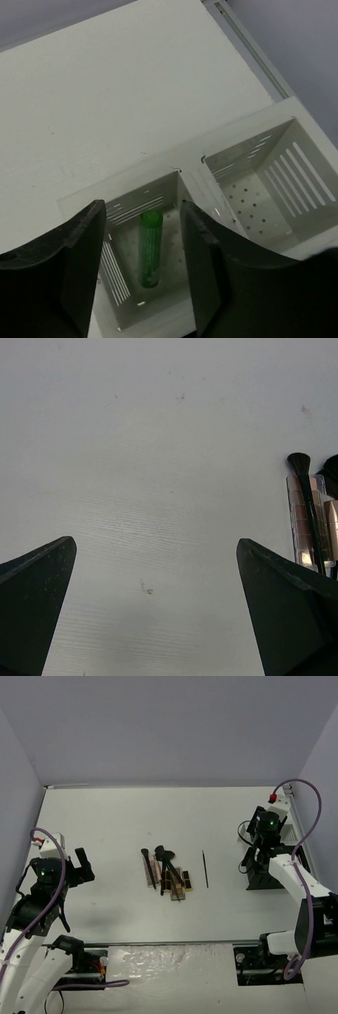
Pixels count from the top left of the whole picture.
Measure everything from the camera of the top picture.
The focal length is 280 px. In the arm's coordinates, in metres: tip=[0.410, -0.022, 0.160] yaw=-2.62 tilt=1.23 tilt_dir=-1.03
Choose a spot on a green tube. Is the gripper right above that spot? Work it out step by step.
Green tube: at (151, 248)
Spot straight below the gripper: (151, 233)
Offset right in the image ≈ 0.000 m
Offset up in the image ≈ -0.012 m
Image right, in the arm's axes = (cos(yaw), sin(yaw)) = (cos(-2.62), sin(-2.62)) = (-0.867, -0.498)
Image up, in the arm's axes = (-sin(yaw), cos(yaw)) = (0.498, -0.867)
Move = offset right × image right + offset up × image up = 0.000 × (-0.867, -0.498) + (-0.012) × (0.498, -0.867) = (-0.006, 0.010) m
Target = tip + move = (0.410, -0.022) + (-0.006, 0.010) = (0.404, -0.012) m
Distance to move = √((-0.006)² + 0.010²) = 0.012 m
Lined up (within 0.02 m)? 0.012 < 0.02, so yes
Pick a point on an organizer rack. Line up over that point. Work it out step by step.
Organizer rack: at (123, 188)
Spot straight below the gripper: (151, 233)
Offset right in the image ≈ -0.015 m
Offset up in the image ≈ 0.020 m
Image right, in the arm's axes = (cos(yaw), sin(yaw)) = (cos(-2.62), sin(-2.62)) = (-0.867, -0.498)
Image up, in the arm's axes = (-sin(yaw), cos(yaw)) = (0.498, -0.867)
Move = offset right × image right + offset up × image up = -0.015 × (-0.867, -0.498) + 0.020 × (0.498, -0.867) = (0.023, -0.010) m
Target = tip + move = (0.410, -0.022) + (0.023, -0.010) = (0.433, -0.032) m
Distance to move = √(0.023² + (-0.010)²) = 0.025 m
Lined up before the move (within 0.02 m)? 0.025 ≥ 0.02, so no
